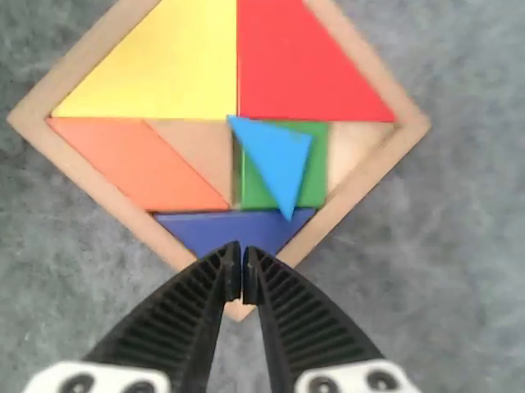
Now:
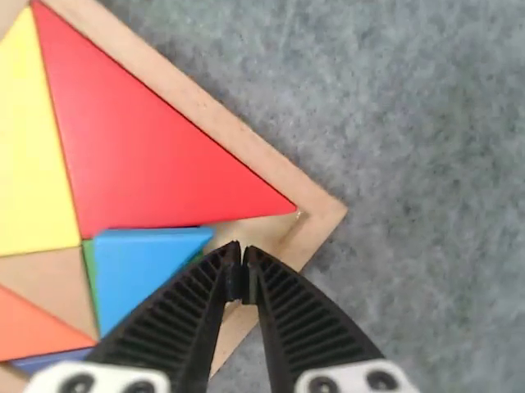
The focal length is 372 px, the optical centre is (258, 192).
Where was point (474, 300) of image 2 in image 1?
[512, 224]
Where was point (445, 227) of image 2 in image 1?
[497, 157]
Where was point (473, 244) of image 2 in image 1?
[516, 175]
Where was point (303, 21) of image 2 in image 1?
out of view
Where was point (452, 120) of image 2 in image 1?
[510, 73]
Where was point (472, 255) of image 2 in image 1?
[515, 184]
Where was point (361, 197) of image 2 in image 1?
[439, 123]
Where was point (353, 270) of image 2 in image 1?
[425, 182]
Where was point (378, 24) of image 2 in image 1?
out of view
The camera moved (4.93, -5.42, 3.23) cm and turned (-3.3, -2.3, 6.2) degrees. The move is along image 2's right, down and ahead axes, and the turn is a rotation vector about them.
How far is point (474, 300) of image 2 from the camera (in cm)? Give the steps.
Same point in image 1: (512, 224)
Lens distortion: small
Without the rotation = (512, 224) rotated by (3.3, 2.3, -6.2) degrees = (535, 174)
Parallax in y = 174 - 300 = -126 px
Pixels from centre = 174 - 192 = -18 px
Depth = (focal length * move down - pixels from centre * move ahead) / parallax = (372 * (-5.42) - (-18) * 3.23) / (-126) = (-2016.24 - (-58.14)) / (-126) = -1958.1 / (-126) = 15.5 cm
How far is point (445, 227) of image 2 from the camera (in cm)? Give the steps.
Same point in image 1: (497, 157)
Lens distortion: small
Without the rotation = (497, 157) rotated by (3.3, 2.3, -6.2) degrees = (514, 107)
Parallax in y = 107 - 227 = -120 px
Pixels from centre = 107 - 192 = -85 px
Depth = (focal length * move down - pixels from centre * move ahead) / parallax = (372 * (-5.42) - (-85) * 3.23) / (-120) = (-2016.24 - (-274.55)) / (-120) = -1741.69 / (-120) = 14.5 cm
